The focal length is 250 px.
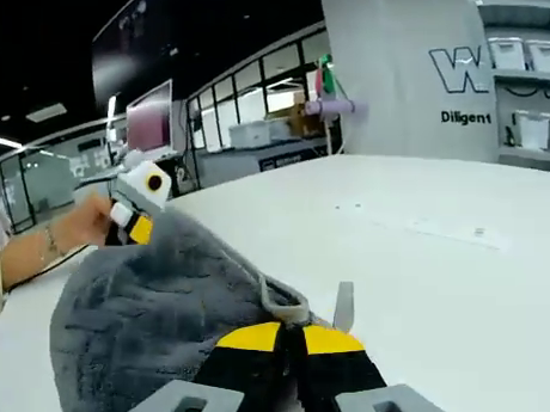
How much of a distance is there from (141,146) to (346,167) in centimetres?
73.9

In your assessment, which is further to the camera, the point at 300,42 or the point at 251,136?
the point at 300,42

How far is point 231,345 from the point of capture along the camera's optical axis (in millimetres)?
86

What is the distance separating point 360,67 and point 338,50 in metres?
0.333

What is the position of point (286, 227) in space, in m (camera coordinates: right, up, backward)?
(0.017, -0.032, -0.370)

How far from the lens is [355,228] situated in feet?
1.069

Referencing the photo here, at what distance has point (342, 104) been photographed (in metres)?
2.200

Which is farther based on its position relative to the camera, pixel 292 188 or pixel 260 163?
pixel 260 163

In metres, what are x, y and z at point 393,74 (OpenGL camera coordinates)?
(1.187, 1.341, -2.107)

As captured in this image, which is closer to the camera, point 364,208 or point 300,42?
point 364,208

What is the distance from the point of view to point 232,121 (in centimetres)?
547.4

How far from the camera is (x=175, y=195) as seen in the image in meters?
0.947

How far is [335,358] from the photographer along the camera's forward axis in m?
0.077

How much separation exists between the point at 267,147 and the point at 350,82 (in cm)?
119.7

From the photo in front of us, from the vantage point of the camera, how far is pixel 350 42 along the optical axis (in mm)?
2246

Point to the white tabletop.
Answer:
(486, 268)

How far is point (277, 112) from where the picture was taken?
10.032 ft

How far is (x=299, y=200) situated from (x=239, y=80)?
5.324 meters
